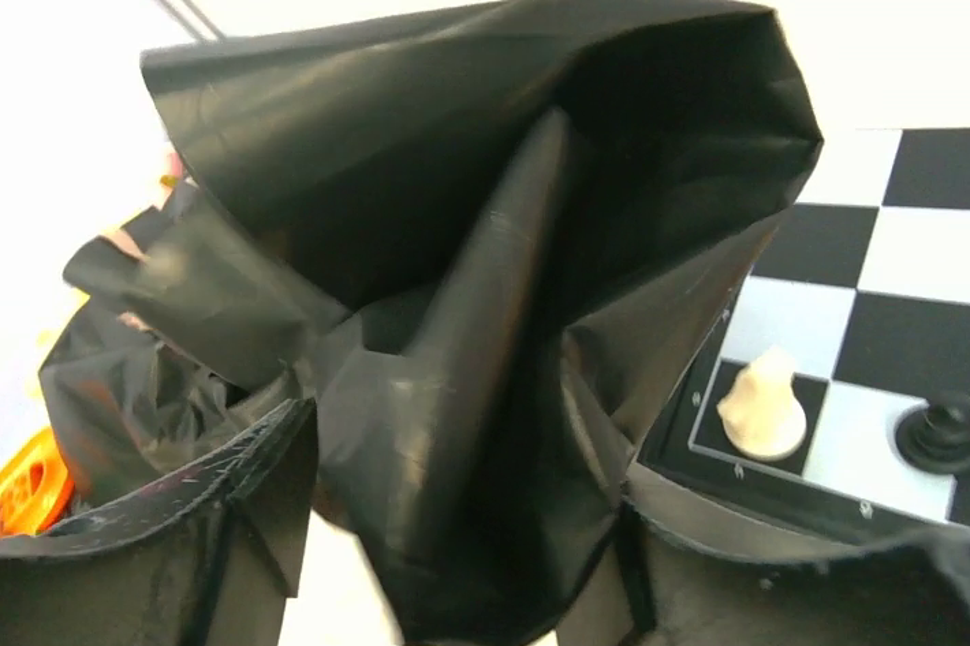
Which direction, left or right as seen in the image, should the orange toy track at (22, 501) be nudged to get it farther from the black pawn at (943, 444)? left
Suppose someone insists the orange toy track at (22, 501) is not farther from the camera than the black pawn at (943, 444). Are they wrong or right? wrong
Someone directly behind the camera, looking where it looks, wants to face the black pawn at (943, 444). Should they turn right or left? right
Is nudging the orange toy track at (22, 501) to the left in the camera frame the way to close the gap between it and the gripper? no
